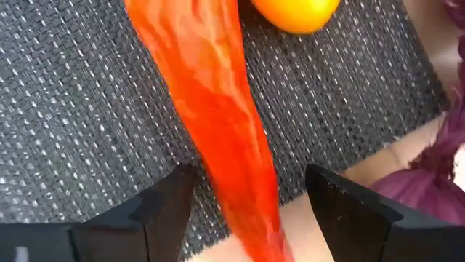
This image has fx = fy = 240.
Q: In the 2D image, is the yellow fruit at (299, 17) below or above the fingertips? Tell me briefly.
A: In the 2D image, the yellow fruit at (299, 17) is above the fingertips.
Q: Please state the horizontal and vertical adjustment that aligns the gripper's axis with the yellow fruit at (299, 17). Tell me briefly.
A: Shift 1.6 cm right and 6.6 cm up.
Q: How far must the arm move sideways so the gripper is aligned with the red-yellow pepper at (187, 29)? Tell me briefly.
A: I'd say 2.5 cm left.
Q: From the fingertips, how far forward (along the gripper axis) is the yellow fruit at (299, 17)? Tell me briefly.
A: 0.6 cm.
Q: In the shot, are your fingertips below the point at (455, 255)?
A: No.
